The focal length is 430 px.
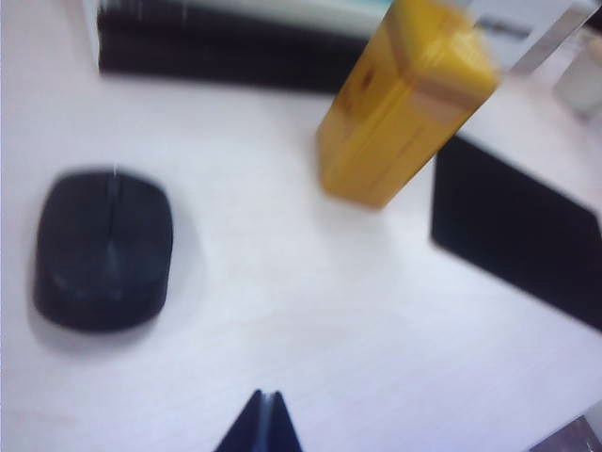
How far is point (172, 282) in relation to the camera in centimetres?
23.8

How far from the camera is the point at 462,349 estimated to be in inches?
11.79

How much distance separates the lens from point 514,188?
45.2 cm

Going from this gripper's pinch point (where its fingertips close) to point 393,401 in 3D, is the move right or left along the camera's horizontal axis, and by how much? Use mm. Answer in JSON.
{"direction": "right", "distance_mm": 59}

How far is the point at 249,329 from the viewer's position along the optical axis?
0.242 meters

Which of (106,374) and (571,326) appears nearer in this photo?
(106,374)

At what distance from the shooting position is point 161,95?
31.7cm

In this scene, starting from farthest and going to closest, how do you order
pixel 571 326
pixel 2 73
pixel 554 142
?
1. pixel 554 142
2. pixel 571 326
3. pixel 2 73

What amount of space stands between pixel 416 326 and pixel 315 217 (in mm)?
104

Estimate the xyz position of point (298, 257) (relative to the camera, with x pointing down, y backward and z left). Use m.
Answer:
(0.020, -0.285, 0.007)

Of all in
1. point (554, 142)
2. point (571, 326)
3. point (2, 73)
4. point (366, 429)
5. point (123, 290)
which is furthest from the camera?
point (554, 142)

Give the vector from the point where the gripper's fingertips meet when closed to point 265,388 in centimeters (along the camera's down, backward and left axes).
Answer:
(4.8, -13.2, 1.4)

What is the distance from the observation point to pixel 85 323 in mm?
191

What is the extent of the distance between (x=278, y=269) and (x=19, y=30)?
24.6 centimetres

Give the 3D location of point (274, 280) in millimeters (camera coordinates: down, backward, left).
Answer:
(33, -267, 22)

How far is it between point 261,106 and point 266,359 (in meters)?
0.212

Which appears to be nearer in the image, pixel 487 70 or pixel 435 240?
pixel 487 70

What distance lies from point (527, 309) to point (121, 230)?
1.031 ft

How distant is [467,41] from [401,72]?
1.87 inches

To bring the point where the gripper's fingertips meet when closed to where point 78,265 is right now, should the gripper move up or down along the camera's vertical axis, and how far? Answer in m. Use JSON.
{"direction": "up", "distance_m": 0.021}

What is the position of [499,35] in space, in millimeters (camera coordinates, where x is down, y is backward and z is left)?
(-253, -565, -251)

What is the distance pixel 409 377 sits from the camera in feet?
0.882

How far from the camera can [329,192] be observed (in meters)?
0.327

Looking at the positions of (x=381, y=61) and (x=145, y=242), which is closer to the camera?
(x=145, y=242)

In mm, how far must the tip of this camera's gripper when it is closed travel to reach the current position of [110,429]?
132

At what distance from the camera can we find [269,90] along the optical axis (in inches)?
14.71

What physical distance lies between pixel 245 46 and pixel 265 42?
1.8 centimetres
